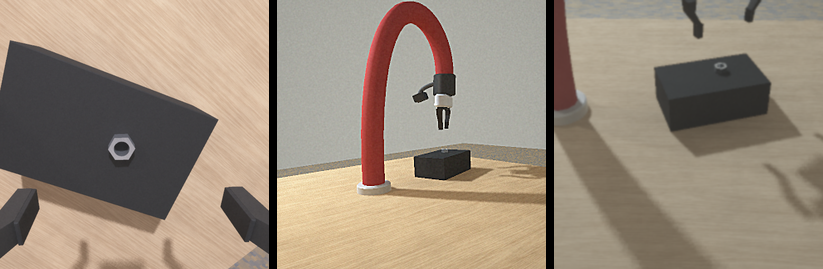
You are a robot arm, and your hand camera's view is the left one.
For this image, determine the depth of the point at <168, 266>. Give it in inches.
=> It's roughly 12.6 inches from the lens.
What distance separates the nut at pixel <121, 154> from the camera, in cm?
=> Around 18.0 centimetres.
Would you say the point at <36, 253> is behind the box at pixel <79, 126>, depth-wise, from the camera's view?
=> Yes
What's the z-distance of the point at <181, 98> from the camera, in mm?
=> I'd say 242 millimetres.
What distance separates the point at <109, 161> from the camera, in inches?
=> Roughly 7.4 inches.
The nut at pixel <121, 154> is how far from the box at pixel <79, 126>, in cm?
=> Around 4.2 centimetres, point to point.
